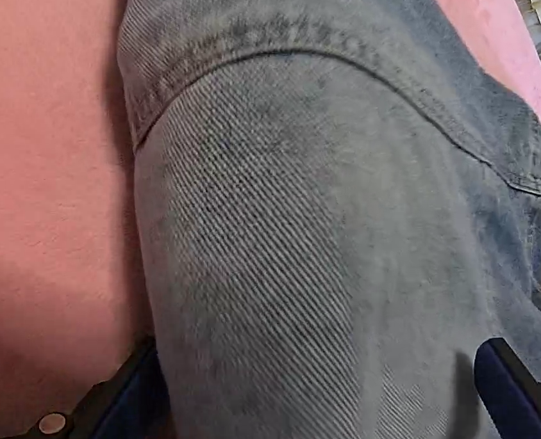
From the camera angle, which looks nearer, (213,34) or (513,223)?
(213,34)

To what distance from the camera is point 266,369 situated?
6.6 cm

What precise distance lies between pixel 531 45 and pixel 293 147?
1.883ft

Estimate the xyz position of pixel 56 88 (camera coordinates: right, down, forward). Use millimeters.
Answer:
(-62, -37, 96)

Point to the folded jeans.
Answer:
(323, 217)

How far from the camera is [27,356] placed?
7.9 centimetres

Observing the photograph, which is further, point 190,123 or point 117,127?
point 117,127

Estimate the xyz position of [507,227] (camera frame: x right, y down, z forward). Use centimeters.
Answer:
(11.6, 0.3, 16.9)

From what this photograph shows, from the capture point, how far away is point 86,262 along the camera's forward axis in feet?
0.300

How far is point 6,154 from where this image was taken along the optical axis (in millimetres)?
85

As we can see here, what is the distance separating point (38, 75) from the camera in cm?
9.3

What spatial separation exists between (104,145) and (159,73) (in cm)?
2.8

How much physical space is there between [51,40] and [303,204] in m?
0.093

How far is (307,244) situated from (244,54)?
4.4cm

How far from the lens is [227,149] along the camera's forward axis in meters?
0.076

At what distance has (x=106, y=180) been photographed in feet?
0.326

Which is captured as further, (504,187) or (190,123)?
(504,187)

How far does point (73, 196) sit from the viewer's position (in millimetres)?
93
